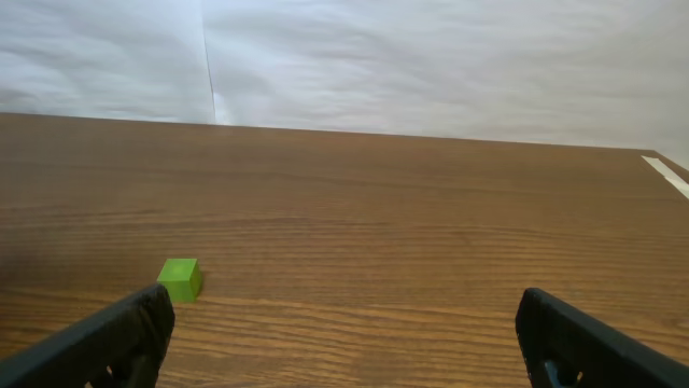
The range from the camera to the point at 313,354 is 27 cm.
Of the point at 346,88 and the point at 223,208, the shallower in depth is the point at 223,208.
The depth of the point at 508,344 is 29 cm.
